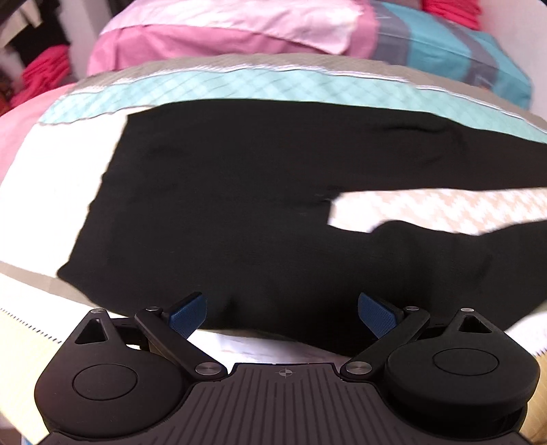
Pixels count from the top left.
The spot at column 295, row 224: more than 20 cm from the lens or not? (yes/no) yes
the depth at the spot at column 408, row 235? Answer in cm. 20.6 cm
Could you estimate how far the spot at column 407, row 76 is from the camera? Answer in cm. 34.3 cm
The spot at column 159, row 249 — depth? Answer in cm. 23.0 cm
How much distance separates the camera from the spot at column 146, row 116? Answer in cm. 30.0 cm
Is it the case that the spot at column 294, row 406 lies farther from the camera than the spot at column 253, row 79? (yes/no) no
